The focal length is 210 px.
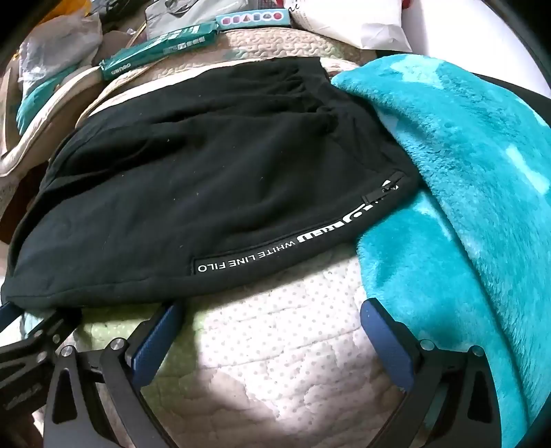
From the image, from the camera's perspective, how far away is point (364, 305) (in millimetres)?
102

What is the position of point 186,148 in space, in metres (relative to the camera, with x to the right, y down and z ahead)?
(-0.077, -0.080, 0.167)

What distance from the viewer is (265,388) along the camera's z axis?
8.4cm

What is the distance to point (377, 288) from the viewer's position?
0.343ft

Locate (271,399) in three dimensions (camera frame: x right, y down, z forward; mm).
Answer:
(0, 79, 81)

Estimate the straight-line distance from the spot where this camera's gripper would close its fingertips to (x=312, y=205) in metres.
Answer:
0.063

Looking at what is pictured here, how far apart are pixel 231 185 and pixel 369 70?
0.204 metres

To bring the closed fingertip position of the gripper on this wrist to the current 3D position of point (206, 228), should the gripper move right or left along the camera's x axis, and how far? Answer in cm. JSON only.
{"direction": "left", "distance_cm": 4.1}

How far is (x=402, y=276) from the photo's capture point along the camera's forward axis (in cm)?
9.9

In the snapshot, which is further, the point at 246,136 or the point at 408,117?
the point at 246,136

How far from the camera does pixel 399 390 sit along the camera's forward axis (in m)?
0.078

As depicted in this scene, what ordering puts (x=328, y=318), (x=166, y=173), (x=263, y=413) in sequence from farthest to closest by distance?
(x=166, y=173), (x=328, y=318), (x=263, y=413)

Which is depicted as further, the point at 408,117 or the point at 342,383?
the point at 408,117

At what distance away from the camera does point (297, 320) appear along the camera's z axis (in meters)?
0.106

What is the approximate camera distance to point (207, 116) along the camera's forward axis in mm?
181

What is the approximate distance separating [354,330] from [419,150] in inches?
4.95

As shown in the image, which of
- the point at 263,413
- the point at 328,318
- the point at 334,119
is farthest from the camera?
the point at 334,119

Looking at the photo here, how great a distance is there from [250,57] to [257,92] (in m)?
0.311

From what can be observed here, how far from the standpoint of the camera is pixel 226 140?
0.171 metres

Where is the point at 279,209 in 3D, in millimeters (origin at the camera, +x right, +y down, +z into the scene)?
(4, -18, 133)

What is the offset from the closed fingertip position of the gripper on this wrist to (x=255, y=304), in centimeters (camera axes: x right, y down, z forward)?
(-1.0, 0.0, -1.9)

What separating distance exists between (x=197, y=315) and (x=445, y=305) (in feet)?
0.440

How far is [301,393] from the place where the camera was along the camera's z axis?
8.3cm

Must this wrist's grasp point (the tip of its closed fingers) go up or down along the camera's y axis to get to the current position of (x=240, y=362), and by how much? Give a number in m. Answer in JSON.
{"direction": "down", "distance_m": 0.026}

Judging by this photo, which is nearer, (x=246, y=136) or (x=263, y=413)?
(x=263, y=413)

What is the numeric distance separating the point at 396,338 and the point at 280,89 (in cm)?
28.5

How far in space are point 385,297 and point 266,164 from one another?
0.119 metres
